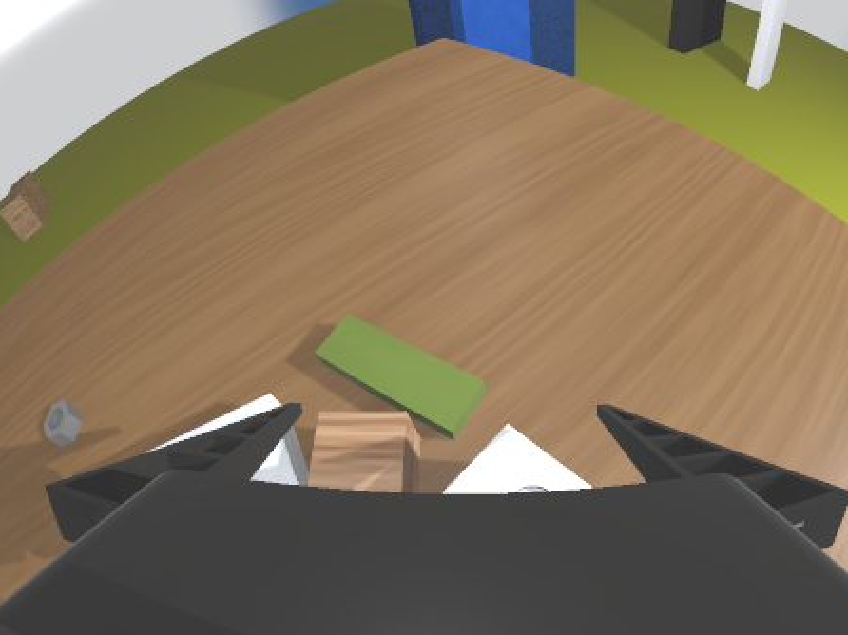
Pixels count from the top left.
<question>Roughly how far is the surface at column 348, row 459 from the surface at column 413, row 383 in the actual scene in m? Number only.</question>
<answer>0.063</answer>
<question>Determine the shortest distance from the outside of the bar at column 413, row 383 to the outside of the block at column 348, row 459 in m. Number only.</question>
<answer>0.008</answer>
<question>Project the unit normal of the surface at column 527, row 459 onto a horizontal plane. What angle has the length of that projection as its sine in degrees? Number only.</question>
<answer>0</answer>
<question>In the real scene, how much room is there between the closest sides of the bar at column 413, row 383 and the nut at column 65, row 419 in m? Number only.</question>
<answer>0.224</answer>
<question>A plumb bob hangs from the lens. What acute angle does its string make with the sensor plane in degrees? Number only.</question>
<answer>53</answer>
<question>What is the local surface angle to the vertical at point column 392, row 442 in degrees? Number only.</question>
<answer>90</answer>
